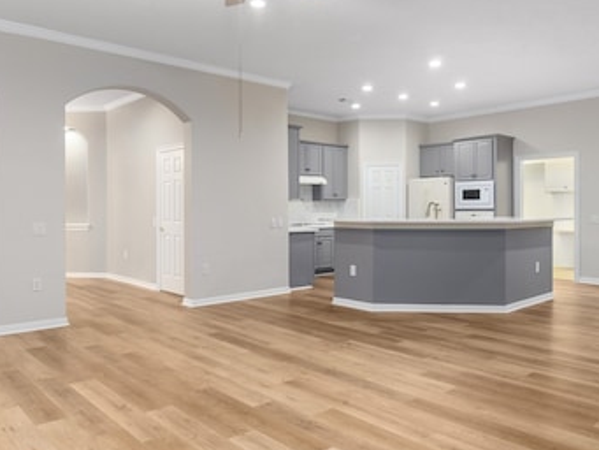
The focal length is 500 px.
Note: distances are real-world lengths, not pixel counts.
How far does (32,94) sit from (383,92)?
4.81 meters

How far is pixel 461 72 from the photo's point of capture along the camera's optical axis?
6.67 metres

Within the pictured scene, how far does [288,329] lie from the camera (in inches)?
193

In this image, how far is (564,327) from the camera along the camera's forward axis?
4.76 m

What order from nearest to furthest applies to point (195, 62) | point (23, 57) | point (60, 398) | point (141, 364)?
point (60, 398)
point (141, 364)
point (23, 57)
point (195, 62)

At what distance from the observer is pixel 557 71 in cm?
651

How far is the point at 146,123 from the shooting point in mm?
8002

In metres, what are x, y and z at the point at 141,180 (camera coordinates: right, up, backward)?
(-2.45, 0.68, -8.10)

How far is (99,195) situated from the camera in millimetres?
8939

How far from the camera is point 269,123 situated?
692 centimetres

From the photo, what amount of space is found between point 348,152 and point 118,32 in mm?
5435

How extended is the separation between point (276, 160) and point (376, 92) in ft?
6.89

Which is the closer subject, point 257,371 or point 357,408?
point 357,408

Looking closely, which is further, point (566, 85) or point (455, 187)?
point (455, 187)

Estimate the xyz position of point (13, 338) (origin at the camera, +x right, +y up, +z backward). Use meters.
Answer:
(-2.62, -1.06, -4.75)

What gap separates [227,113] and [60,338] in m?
3.29

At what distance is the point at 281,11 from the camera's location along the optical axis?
4627 mm

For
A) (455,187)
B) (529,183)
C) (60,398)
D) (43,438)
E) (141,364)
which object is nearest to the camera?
(43,438)

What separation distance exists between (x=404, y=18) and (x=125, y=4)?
2502mm

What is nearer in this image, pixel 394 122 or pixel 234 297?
pixel 234 297

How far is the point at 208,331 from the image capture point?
4.86m

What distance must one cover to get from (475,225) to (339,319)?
1.86m

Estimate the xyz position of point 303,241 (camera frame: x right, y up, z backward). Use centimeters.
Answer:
(8, -27, -777)
